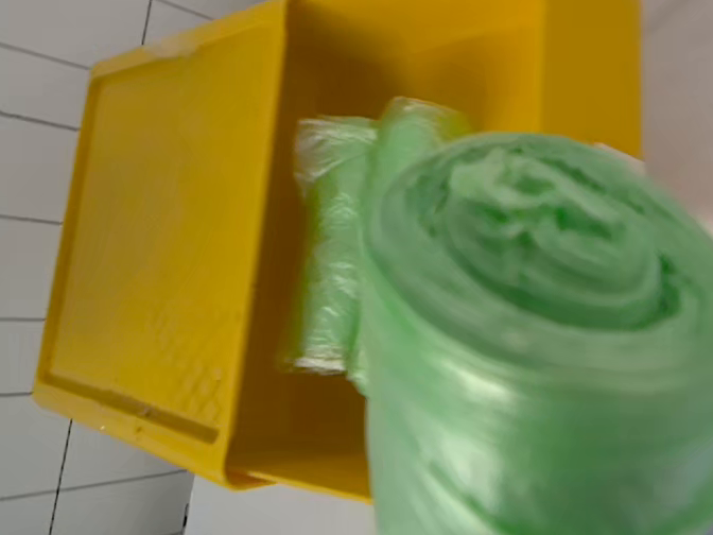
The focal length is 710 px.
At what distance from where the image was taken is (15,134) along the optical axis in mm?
704

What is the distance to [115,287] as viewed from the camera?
0.409 meters

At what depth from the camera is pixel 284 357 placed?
0.319 metres

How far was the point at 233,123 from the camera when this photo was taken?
336 mm

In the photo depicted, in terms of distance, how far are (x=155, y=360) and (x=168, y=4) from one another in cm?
50.7

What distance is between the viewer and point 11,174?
2.321ft

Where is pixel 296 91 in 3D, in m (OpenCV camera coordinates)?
(-0.024, -0.073, 0.321)

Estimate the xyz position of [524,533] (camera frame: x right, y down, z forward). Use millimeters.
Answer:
(14, 20, 59)

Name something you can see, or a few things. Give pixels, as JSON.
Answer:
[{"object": "light green roll", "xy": [548, 358]}]

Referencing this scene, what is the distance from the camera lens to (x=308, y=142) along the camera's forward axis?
319 millimetres

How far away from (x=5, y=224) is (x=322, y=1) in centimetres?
49.0

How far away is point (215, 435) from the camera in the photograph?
31.5cm

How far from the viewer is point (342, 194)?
1.013 feet
